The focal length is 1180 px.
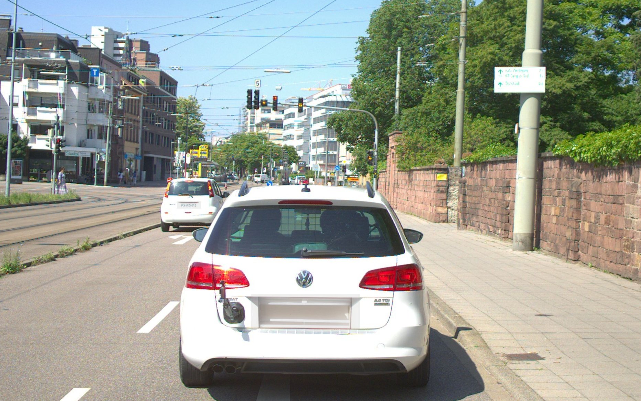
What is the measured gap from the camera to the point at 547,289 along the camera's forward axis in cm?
1496

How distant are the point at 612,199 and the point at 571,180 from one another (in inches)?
120

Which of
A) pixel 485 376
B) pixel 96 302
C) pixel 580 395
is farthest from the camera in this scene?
pixel 96 302

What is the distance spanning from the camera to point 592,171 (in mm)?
20266

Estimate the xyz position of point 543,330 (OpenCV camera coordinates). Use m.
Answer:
(2.11, 1.22, 11.15)

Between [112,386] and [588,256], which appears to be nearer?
[112,386]

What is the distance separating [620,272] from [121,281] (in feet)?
24.8

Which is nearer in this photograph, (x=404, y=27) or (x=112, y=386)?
(x=112, y=386)

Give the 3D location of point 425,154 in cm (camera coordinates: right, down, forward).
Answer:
(438, -189, 4920)

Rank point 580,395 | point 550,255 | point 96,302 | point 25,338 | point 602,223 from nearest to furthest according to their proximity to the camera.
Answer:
point 580,395
point 25,338
point 96,302
point 602,223
point 550,255

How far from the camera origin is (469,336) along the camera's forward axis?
11.0 m

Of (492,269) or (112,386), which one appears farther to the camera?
(492,269)

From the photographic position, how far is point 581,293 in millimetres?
14455

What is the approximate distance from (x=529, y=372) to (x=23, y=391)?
3744 millimetres

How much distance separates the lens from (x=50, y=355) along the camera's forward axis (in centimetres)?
992

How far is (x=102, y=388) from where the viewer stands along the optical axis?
826cm

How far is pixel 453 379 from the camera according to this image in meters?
8.80

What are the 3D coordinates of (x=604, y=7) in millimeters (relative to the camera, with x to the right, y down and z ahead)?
(16332, -10988, 67683)

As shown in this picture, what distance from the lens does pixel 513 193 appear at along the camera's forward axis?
28.5 meters

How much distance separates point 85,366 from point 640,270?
394 inches

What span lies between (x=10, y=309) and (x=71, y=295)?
1581 mm

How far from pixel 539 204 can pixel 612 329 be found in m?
13.5

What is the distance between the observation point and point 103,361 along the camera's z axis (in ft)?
30.9
